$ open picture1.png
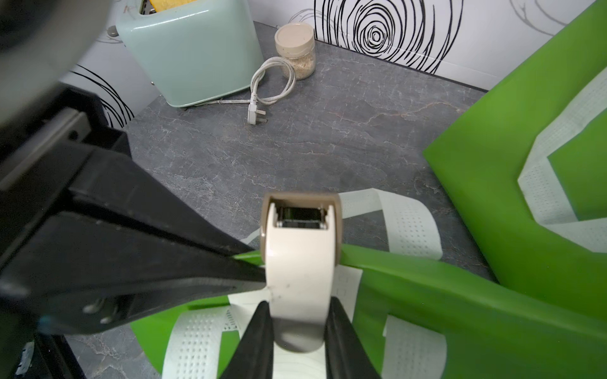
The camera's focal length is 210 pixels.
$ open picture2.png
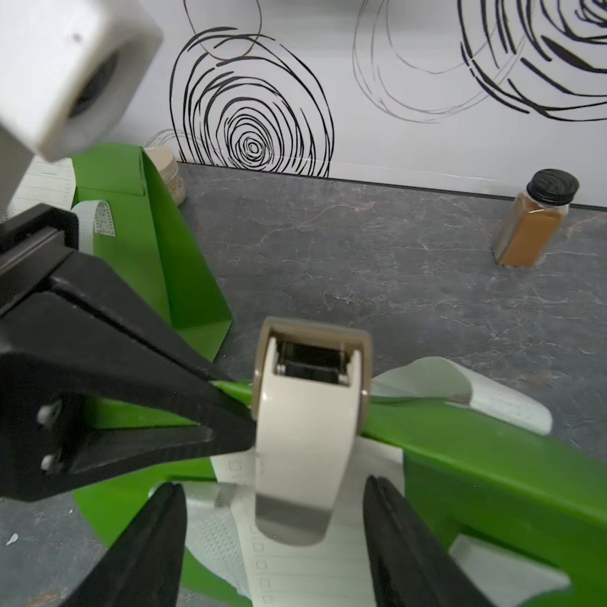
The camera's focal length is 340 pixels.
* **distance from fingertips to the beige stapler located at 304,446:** 1.8 cm.
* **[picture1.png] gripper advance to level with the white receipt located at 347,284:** 0.6 cm.
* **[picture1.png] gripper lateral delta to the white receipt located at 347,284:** Right by 2.2 cm.
